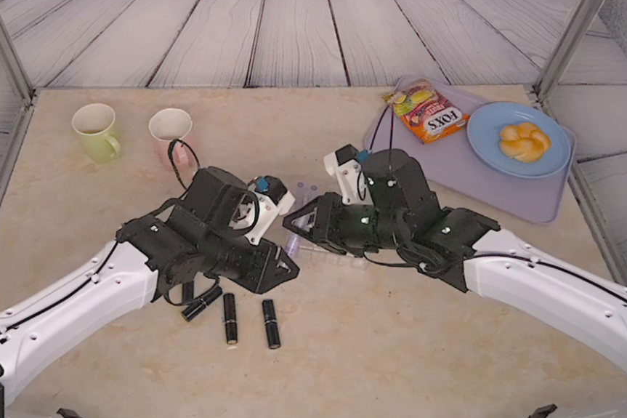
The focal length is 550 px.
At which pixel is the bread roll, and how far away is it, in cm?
(524, 142), 108.9 cm
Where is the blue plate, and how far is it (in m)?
(520, 141), 1.088 m
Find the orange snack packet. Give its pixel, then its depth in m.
(423, 110), 1.143 m
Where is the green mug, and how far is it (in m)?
(91, 122), 1.069 m
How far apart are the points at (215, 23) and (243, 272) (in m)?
0.596
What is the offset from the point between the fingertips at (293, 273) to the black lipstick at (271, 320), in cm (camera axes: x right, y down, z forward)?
-2.9, 10.2, 10.1
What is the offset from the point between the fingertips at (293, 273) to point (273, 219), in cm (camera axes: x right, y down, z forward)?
-3.1, -8.5, -5.4
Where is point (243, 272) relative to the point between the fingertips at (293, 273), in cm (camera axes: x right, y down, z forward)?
-7.0, -2.2, -8.1
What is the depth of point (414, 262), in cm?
61.8
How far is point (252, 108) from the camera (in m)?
1.214
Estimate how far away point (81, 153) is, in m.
1.107
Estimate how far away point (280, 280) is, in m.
0.742
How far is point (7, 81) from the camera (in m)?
1.212
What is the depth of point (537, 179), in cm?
106.2
